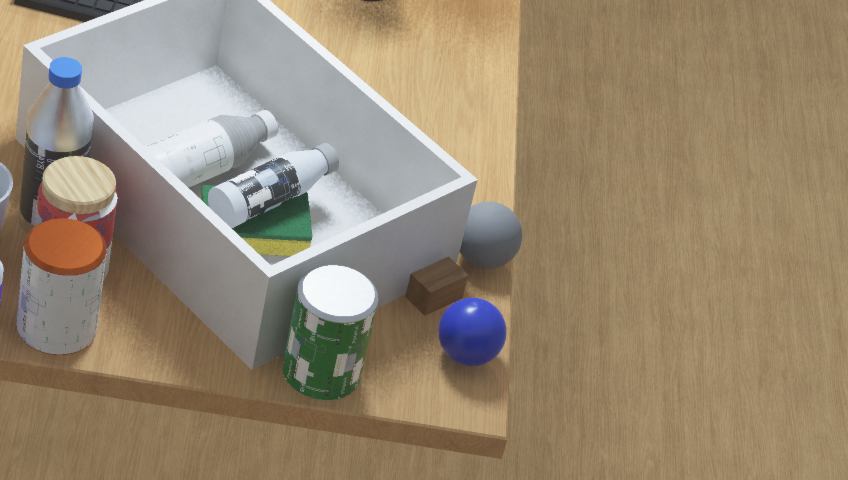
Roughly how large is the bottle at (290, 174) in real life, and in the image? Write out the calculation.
Physical span: about 14.0 cm
Edges: (214, 211), (336, 153)
Span in the image = sqrt((336 - 214)^2 + (211 - 153)^2) = 135 px
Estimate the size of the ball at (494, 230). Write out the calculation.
Physical span: about 6.5 cm
Edges: (485, 268), (501, 204)
Span in the image = sqrt((501 - 485)^2 + (268 - 204)^2) = 66 px
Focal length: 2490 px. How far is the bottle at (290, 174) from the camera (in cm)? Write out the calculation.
Depth = focal length * physical span / span in the image = 2490 * 14.0 / 135 = 258.2 cm
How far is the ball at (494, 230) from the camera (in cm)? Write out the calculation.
Depth = focal length * physical span / span in the image = 2490 * 6.5 / 66 = 245.2 cm
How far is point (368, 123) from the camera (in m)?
2.47
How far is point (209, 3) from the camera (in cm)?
255.7
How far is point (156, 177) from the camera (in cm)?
231.7
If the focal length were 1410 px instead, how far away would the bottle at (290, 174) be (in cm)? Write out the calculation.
Depth = focal length * physical span / span in the image = 1410 * 14.0 / 135 = 146.2 cm
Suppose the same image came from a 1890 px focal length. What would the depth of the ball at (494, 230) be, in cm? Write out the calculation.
Depth = focal length * physical span / span in the image = 1890 * 6.5 / 66 = 186.1 cm
